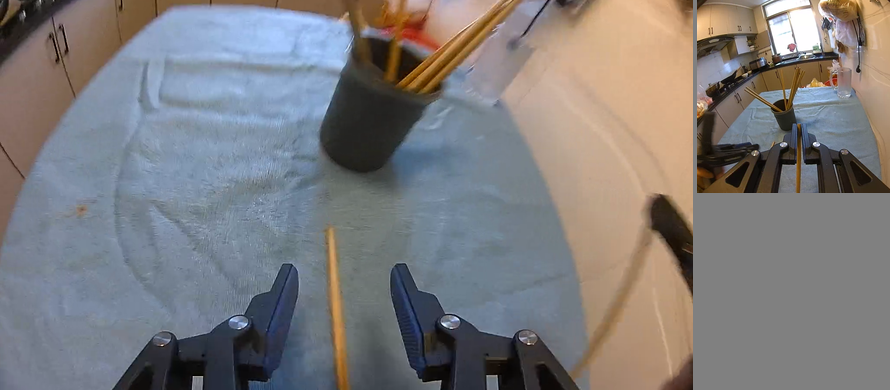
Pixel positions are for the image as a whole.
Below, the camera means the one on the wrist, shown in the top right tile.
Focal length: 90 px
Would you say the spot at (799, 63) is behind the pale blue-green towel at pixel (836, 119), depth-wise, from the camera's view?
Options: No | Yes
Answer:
Yes
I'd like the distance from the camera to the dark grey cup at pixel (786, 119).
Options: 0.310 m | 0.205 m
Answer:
0.310 m
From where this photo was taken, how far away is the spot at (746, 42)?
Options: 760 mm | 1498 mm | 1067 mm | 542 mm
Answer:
1498 mm
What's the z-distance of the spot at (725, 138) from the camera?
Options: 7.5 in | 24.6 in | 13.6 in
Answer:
13.6 in
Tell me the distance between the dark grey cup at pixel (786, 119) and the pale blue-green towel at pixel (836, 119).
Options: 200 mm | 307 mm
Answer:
200 mm
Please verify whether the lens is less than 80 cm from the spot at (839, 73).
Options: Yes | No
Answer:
Yes
